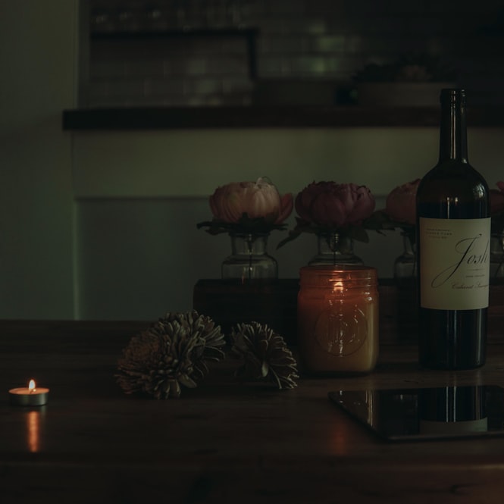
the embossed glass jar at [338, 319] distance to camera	1.6 m
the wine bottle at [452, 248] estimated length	0.3 m
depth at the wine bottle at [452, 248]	1.6 m
